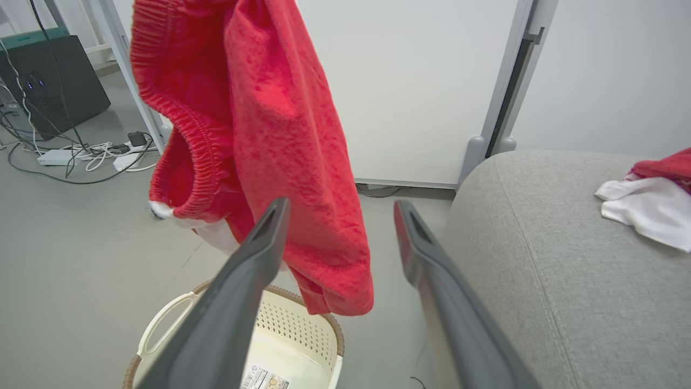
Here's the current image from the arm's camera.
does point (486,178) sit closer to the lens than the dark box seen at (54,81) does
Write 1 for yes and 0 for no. 1
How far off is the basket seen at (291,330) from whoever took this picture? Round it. Roughly 50 cm.
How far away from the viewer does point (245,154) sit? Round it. It's 14 cm away.
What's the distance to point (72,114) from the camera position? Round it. Around 145 cm.
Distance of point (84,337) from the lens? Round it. About 54 cm.
